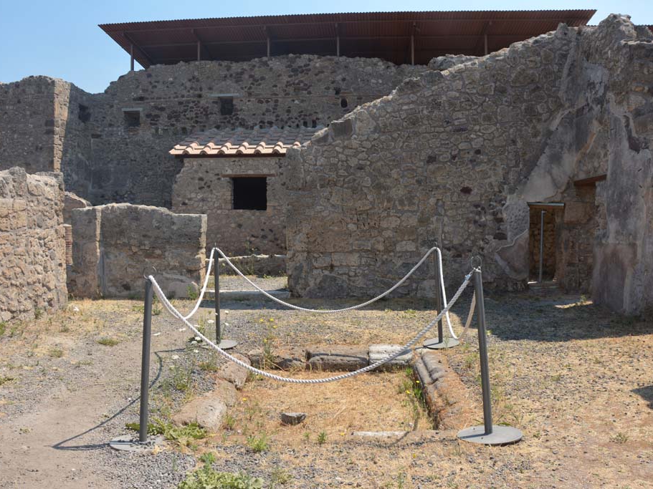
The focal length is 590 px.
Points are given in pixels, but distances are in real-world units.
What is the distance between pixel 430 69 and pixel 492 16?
24.6 ft

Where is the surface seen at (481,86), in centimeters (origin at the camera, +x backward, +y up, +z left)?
(-920, 247, -242)

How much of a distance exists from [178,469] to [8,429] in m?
1.33

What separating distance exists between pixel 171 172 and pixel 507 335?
13061 millimetres

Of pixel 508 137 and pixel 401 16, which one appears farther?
pixel 401 16

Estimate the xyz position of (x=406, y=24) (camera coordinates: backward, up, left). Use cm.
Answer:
(-1730, 644, -233)

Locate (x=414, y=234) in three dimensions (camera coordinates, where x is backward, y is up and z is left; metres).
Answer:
(-9.36, 0.16, -1.40)

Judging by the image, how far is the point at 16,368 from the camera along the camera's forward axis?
5.18 meters

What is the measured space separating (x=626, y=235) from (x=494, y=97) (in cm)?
305

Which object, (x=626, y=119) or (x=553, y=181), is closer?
(x=626, y=119)

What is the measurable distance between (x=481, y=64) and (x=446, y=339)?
4.94m

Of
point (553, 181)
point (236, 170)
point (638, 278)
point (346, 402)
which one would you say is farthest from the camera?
point (236, 170)

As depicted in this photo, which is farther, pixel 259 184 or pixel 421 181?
pixel 259 184

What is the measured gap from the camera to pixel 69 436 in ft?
12.7

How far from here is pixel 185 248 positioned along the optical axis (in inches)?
382

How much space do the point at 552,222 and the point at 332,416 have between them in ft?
38.6

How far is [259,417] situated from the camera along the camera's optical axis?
15.9 feet

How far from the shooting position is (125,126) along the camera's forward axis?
1780cm

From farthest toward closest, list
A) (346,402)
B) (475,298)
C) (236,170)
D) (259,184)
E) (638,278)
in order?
(259,184), (236,170), (638,278), (346,402), (475,298)

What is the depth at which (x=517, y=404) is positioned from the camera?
4445 mm

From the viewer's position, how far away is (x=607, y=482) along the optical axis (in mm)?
3151

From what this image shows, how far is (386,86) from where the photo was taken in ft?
54.9

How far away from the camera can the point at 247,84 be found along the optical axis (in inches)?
680
